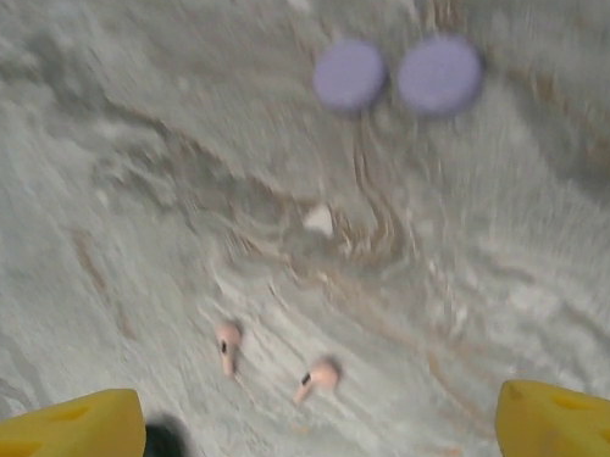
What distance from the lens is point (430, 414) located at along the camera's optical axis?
0.823 feet

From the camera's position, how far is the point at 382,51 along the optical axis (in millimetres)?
319

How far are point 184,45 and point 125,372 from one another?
0.267 m

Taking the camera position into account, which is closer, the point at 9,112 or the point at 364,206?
the point at 364,206

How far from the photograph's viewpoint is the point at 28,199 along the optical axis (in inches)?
17.38

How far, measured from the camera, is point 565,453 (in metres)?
0.070

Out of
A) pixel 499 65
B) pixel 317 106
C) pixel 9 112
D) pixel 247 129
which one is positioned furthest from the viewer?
pixel 9 112

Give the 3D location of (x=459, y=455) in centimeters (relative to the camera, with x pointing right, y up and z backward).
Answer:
(7.9, -11.6, -24.0)

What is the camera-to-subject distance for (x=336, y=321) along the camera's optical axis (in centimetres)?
28.6

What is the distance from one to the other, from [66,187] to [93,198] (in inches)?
1.54

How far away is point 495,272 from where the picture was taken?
0.834ft

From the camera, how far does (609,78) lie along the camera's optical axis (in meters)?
0.254

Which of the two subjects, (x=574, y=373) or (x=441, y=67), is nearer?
(x=574, y=373)

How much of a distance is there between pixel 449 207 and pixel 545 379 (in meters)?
0.103

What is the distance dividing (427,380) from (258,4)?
0.308 metres

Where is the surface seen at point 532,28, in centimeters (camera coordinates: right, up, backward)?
(13.6, 11.9, -27.9)

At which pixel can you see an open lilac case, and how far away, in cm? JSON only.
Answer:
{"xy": [349, 74], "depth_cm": 30.3}

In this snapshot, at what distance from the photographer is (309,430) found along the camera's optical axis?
0.907ft
